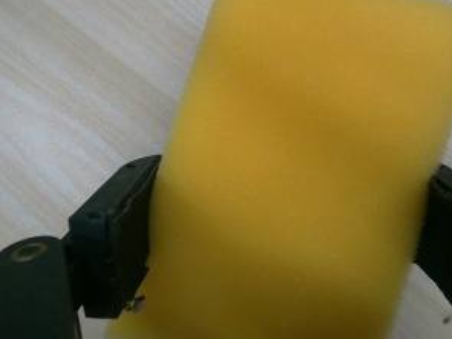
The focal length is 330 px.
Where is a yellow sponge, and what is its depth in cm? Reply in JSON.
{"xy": [336, 54], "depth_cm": 8.0}
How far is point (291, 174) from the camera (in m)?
0.081
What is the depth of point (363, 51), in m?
0.079
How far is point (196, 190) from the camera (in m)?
0.083
